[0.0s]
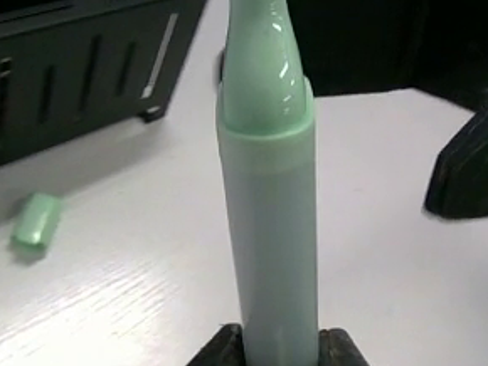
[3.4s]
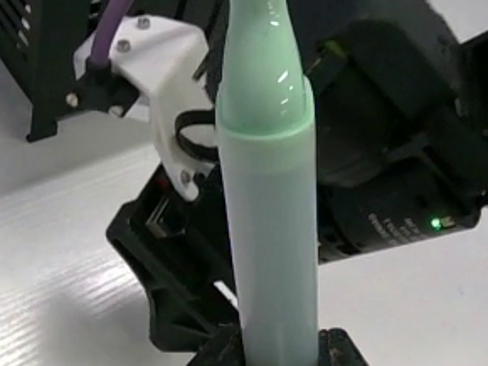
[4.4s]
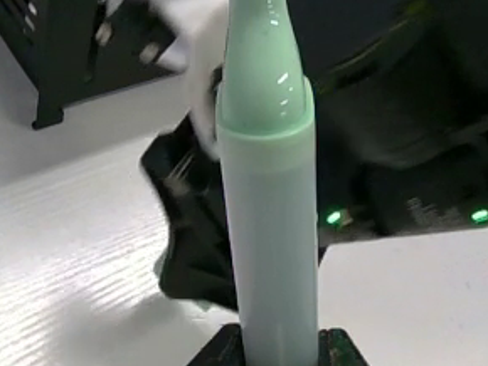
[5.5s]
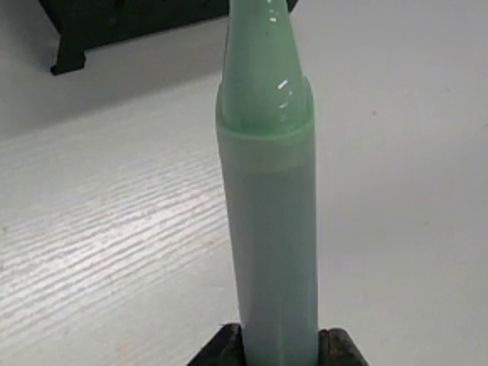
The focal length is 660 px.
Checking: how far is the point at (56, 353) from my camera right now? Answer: Around 33.7 centimetres.
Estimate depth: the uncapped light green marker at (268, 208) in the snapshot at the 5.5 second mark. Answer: Around 9.8 centimetres.
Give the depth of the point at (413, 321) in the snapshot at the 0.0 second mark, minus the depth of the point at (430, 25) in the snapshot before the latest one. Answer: 34.1 centimetres.
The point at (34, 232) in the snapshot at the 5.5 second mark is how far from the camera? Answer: Around 36.4 centimetres.
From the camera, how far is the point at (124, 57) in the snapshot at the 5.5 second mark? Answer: Around 43.7 centimetres.
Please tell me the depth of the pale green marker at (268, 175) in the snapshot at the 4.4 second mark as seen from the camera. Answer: Around 9.4 centimetres.
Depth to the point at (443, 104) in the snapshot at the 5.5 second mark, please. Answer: Around 52.4 centimetres.
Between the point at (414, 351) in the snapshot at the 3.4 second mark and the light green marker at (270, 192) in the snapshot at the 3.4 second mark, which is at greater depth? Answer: The point at (414, 351) in the snapshot at the 3.4 second mark.
